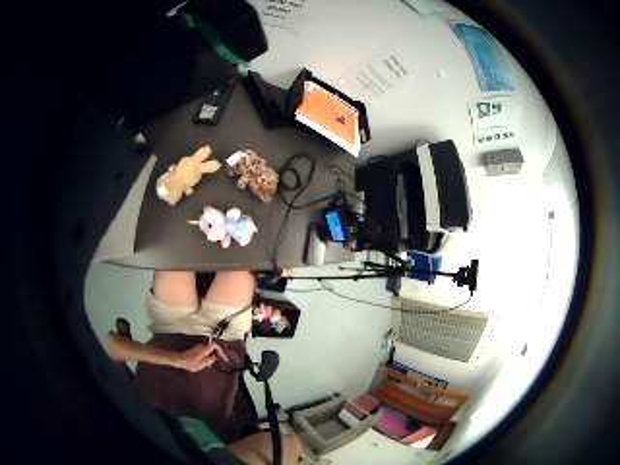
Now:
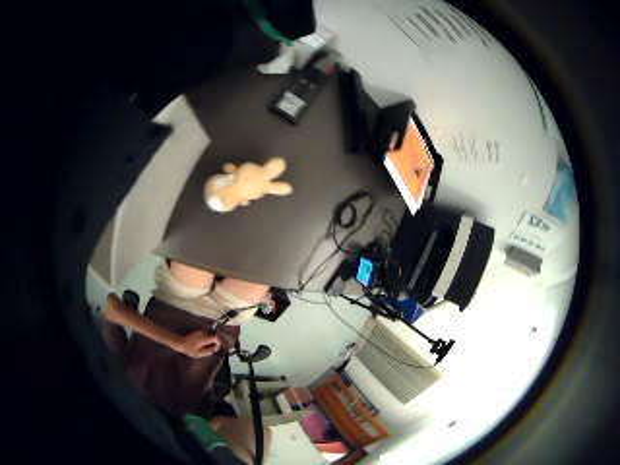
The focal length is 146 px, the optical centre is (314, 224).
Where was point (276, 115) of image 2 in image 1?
[200, 123]
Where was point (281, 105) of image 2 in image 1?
[201, 115]
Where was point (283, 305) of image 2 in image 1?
[294, 315]
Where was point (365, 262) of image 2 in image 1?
[329, 216]
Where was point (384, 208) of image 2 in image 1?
[328, 164]
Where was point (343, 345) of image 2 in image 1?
[380, 336]
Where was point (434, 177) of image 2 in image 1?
[363, 120]
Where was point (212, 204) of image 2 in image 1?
[160, 192]
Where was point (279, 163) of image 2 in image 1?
[206, 149]
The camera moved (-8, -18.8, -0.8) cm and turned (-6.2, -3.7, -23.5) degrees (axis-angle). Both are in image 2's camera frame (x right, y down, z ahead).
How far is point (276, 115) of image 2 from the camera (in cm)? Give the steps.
Match in image 1: (200, 123)
Lens distortion: too large to triangulate
Estimated depth ≈ 29.8 cm
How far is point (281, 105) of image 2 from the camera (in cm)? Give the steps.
Match in image 1: (201, 115)
Lens distortion: too large to triangulate
Estimated depth ≈ 27.7 cm
